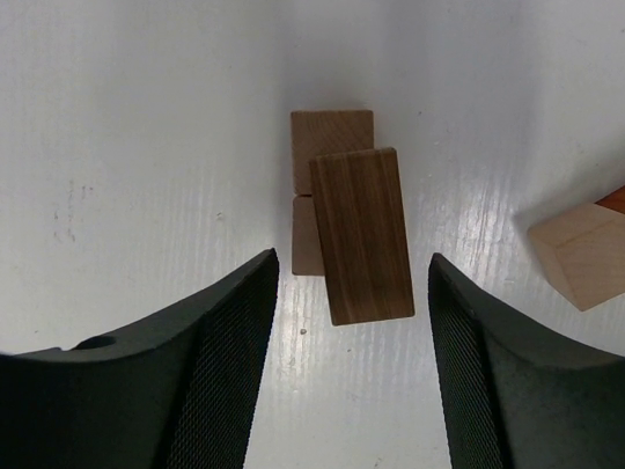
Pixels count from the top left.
If the light tan block @ (587, 251) were pushed toward the left edge of the photo, would it get horizontally farther from the dark brown wood block @ (359, 205)?
No.

Reading the image from right to left, which do you come to first, the dark brown wood block @ (359, 205) or the light tan block @ (587, 251)?
The light tan block.

